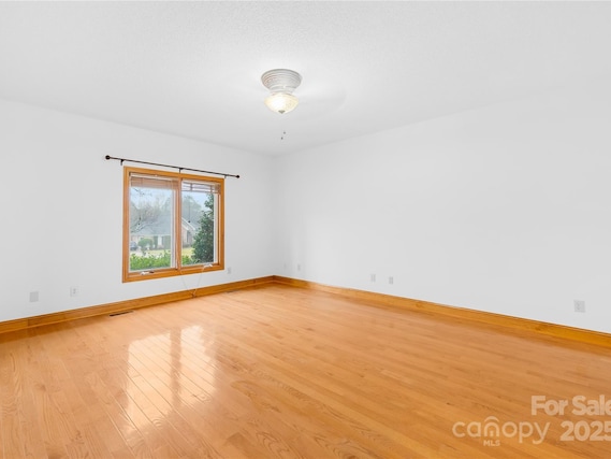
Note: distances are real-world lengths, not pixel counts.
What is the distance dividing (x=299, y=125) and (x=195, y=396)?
3582 mm

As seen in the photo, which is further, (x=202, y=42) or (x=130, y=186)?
(x=130, y=186)

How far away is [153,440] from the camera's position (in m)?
1.62

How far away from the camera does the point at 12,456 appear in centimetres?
151

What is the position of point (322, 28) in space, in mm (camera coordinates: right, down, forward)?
(123, -1477, 2185)

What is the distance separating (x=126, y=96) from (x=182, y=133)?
1385 millimetres

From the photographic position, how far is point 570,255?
3209mm

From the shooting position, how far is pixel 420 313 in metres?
4.09

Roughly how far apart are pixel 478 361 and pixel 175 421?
96.6 inches

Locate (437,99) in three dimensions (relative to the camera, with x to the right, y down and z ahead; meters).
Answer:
(1.53, -1.51, 3.49)

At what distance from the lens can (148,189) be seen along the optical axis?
455cm

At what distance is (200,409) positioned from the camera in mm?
1907

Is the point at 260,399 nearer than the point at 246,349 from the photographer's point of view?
Yes

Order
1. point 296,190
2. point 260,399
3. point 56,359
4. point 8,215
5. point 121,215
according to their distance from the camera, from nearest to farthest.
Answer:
point 260,399 < point 56,359 < point 8,215 < point 121,215 < point 296,190

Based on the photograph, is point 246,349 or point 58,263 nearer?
point 246,349

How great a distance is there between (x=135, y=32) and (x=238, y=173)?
11.5ft

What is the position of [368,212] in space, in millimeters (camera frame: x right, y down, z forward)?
(1023, -280, 4847)

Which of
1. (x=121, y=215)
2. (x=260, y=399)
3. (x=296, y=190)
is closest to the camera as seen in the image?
(x=260, y=399)

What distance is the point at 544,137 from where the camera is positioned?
335 cm

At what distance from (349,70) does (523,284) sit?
305 cm

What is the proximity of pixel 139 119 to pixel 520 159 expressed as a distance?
484cm

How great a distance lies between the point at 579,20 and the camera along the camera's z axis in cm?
218

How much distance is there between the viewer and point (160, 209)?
15.5 feet
